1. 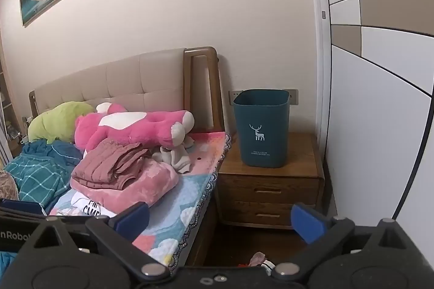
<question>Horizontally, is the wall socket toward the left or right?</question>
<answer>Right.</answer>
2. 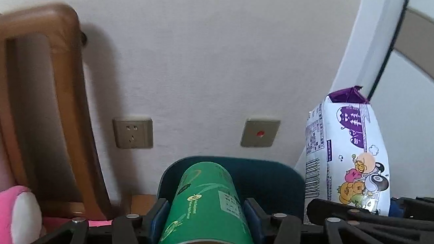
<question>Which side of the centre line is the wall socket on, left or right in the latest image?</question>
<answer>Left.</answer>
